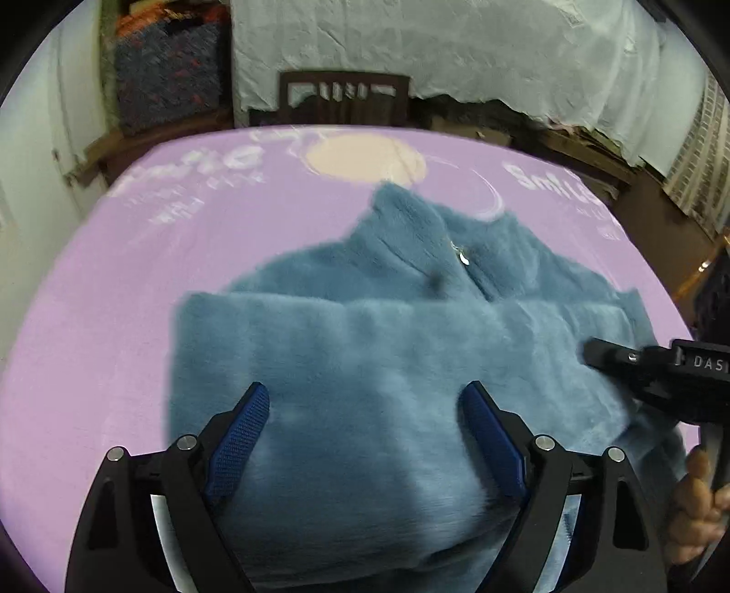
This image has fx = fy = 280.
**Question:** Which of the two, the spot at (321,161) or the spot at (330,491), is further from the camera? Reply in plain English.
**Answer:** Between the spot at (321,161) and the spot at (330,491), the object deeper in the scene is the spot at (321,161).

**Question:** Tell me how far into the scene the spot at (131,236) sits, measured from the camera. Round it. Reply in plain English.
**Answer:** The estimated depth of the spot at (131,236) from the camera is 20 centimetres.

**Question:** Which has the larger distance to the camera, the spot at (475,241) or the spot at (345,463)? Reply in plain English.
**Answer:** Of the spot at (475,241) and the spot at (345,463), the one farther from the camera is the spot at (475,241).

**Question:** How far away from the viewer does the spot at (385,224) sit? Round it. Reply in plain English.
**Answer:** The distance between the camera and the spot at (385,224) comes out to 17 centimetres.

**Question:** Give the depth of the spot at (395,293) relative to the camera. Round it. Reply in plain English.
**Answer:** Seen from the camera, the spot at (395,293) lies at a depth of 16 centimetres.

